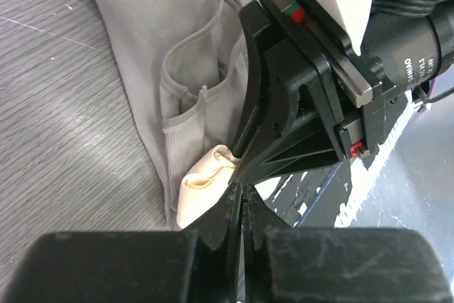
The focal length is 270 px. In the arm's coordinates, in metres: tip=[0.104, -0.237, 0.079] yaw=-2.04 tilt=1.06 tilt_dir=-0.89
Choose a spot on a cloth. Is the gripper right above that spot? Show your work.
Cloth: at (205, 181)
Where the gripper would land: (210, 182)
Error right in the image ≈ -0.004 m
Error up in the image ≈ 0.001 m
Image right, in the arm's axes = (cos(yaw), sin(yaw)) = (cos(-2.04), sin(-2.04)) = (-0.452, -0.892)
Image up, in the arm's axes = (-sin(yaw), cos(yaw)) = (0.892, -0.452)
Move = error right × image right + error up × image up = -0.004 × (-0.452, -0.892) + 0.001 × (0.892, -0.452) = (0.003, 0.003) m
New position = tip + move = (0.104, -0.237) + (0.003, 0.003) = (0.107, -0.234) m
Distance to move = √(0.003² + 0.003²) = 0.004 m
Lined up (within 0.02 m)? 0.004 < 0.02, so yes
